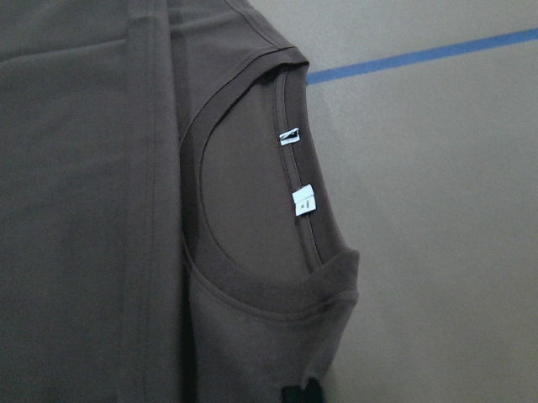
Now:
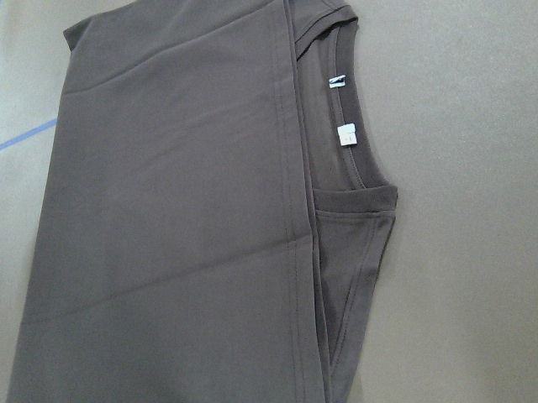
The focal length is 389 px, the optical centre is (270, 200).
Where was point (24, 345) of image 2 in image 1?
out of view
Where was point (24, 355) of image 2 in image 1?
out of view
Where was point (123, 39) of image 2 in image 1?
out of view
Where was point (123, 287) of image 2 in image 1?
out of view
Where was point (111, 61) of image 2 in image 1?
out of view
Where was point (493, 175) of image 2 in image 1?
out of view
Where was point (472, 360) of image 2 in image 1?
out of view
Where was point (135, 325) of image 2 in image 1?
out of view
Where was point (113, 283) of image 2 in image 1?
out of view
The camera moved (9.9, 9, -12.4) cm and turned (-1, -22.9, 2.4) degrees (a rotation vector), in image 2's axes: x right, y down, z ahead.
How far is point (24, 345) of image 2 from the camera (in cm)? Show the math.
Match in image 1: out of view, so can't triangulate
Depth ≈ 38.3 cm
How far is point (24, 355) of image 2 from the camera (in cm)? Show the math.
Match in image 1: out of view, so can't triangulate
Depth ≈ 37.9 cm
